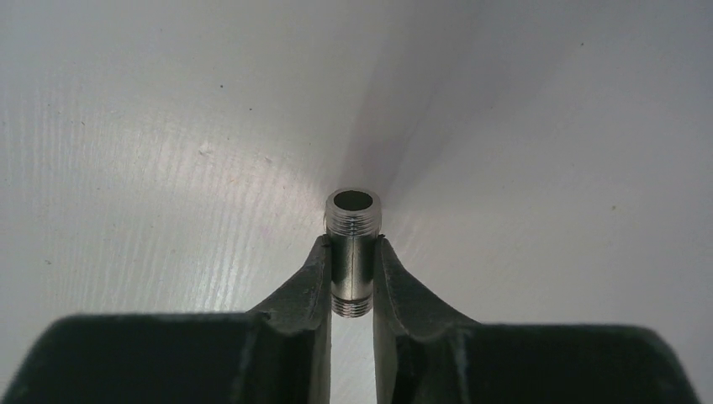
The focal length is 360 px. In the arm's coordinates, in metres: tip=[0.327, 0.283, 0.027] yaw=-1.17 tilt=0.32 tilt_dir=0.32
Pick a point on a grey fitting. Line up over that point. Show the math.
Grey fitting: pixel (352, 210)
Going straight down, the gripper lands at: (355, 243)
Offset right in the picture ~ -0.001 m
Offset up in the picture ~ 0.026 m
Picture right, in the arm's axes = (cos(yaw), sin(yaw)) = (cos(-1.17), sin(-1.17)) = (0.390, -0.921)
Picture up, in the arm's axes = (-sin(yaw), cos(yaw)) = (0.921, 0.390)
Move = offset right * picture right + offset up * picture up = -0.001 * (0.390, -0.921) + 0.026 * (0.921, 0.390) = (0.024, 0.011) m
Goal = tip + move = (0.327, 0.283) + (0.024, 0.011) = (0.351, 0.294) m
Length of the move = sqrt(0.024**2 + 0.011**2) = 0.026 m
Lined up before moving (within 0.02 m)? 0.026 >= 0.02, so no
